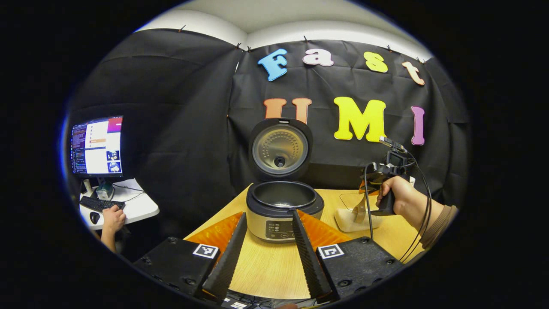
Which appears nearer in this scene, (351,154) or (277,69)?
(351,154)

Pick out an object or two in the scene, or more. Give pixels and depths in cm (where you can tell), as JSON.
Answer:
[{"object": "rice cooker", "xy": [279, 212], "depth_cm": 29.4}, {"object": "wooden spoon", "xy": [359, 209], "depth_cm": 36.1}, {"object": "monitor", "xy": [96, 146]}]

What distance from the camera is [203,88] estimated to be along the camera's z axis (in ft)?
2.48

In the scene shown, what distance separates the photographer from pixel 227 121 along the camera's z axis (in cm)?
94.2

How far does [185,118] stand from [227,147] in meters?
0.39

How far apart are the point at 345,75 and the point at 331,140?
510 millimetres

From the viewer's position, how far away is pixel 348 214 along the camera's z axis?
0.40 meters

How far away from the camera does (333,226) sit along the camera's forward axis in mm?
387

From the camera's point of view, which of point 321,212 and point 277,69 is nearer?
point 321,212

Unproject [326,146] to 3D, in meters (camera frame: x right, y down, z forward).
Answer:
(0.309, -0.061, 0.747)

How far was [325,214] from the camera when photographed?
48.8cm

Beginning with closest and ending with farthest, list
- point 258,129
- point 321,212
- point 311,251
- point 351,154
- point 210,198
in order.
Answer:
point 311,251, point 321,212, point 258,129, point 351,154, point 210,198

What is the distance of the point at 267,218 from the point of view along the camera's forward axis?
28.5 centimetres

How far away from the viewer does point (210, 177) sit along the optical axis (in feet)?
2.90

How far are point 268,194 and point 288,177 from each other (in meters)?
0.11

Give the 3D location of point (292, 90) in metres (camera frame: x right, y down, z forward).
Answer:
(0.127, -0.498, 0.814)

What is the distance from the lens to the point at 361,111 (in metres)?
0.63

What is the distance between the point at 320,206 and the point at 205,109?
0.92 metres
